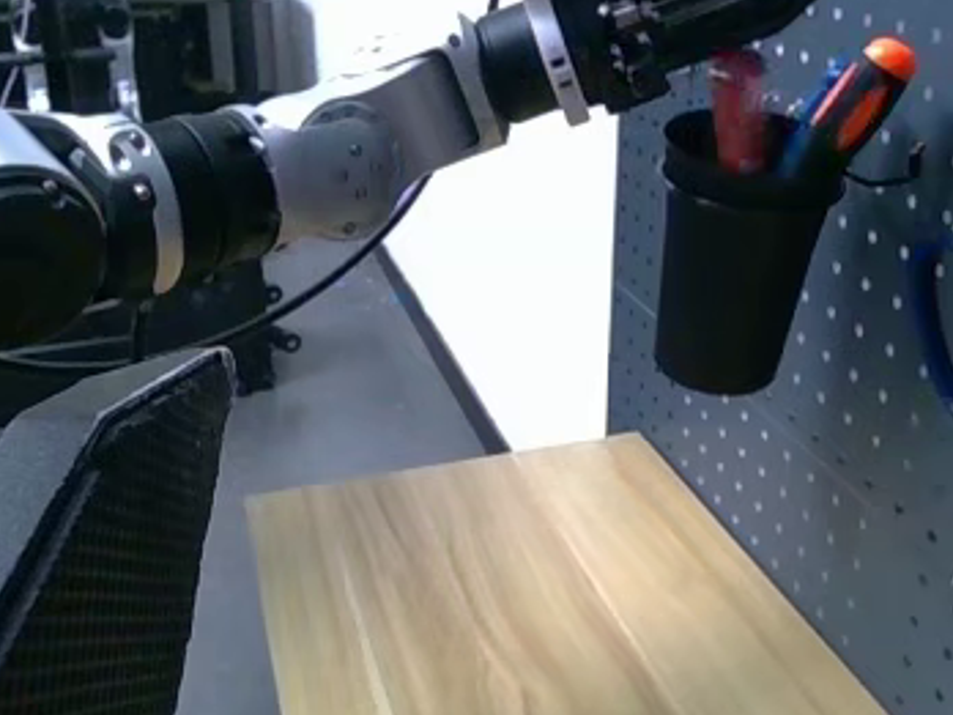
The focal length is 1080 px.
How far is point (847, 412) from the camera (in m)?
0.555
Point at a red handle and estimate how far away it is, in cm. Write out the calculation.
Pixel: (740, 105)
Edges: (734, 53), (741, 171)
Apparent span = sqrt((741 - 734)^2 + (171 - 53)^2) = 118 px
True span: about 4.9 cm
Depth = focal length * true span / apparent span = 1080 * 4.9 / 118 = 44.8 cm
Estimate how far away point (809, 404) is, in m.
0.590
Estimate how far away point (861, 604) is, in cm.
57.2
